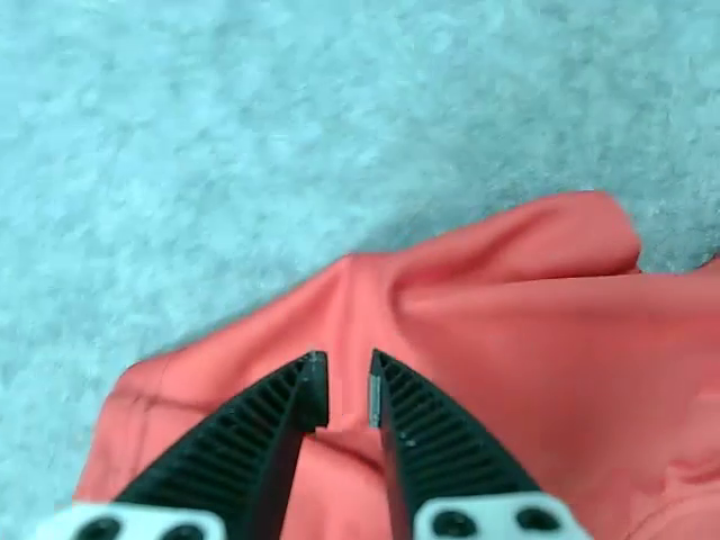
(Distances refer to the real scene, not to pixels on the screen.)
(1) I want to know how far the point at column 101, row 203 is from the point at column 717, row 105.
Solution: 235 mm.
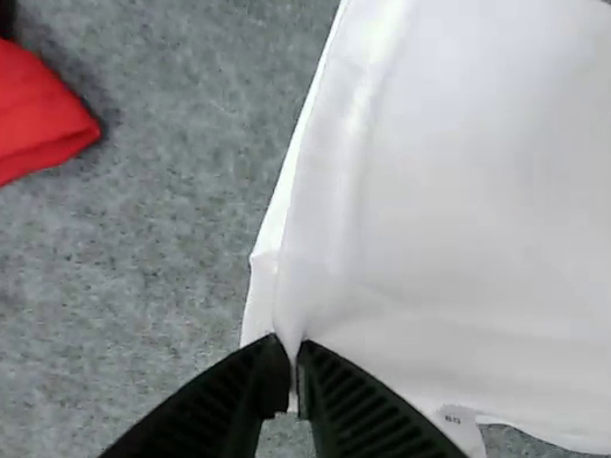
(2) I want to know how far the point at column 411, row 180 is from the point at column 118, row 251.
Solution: 105 mm.
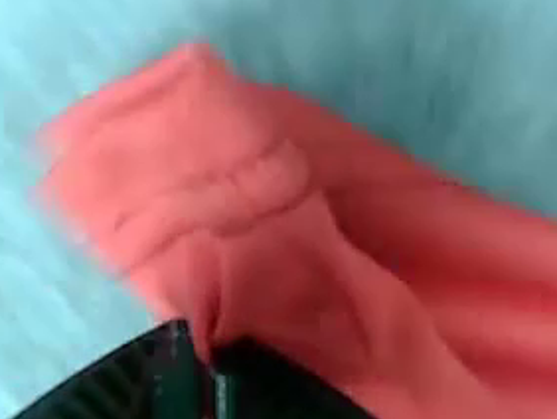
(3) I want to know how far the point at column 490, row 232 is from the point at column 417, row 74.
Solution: 29 mm.
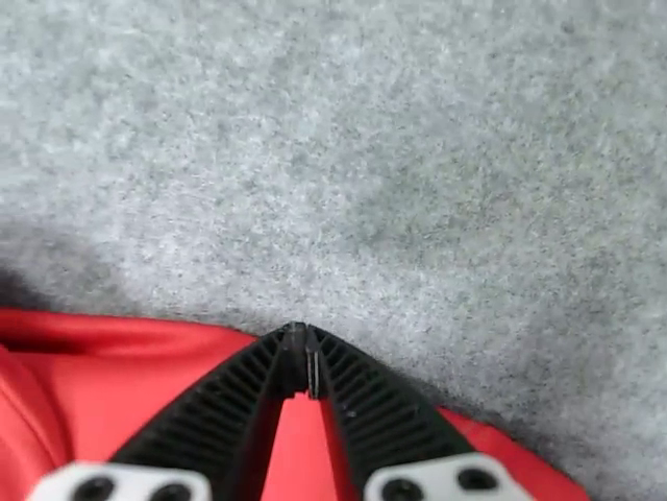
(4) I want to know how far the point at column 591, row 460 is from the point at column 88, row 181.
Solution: 203 mm.
